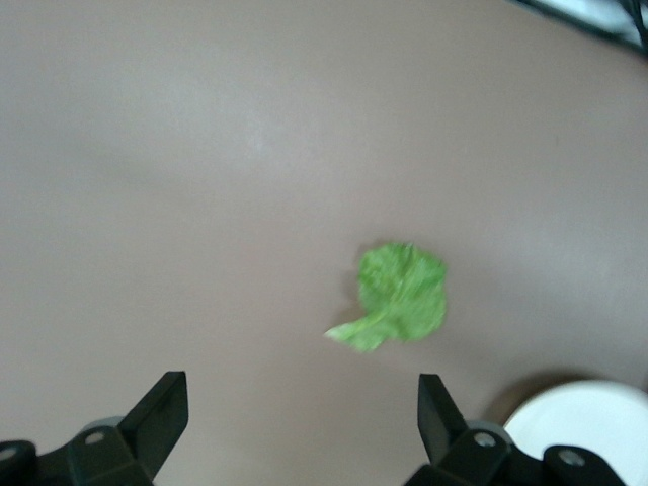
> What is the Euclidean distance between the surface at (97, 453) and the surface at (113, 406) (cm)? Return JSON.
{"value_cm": 55.8}
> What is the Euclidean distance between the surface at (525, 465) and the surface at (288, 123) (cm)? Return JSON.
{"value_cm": 45.3}
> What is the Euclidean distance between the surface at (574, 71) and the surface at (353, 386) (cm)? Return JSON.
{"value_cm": 47.4}
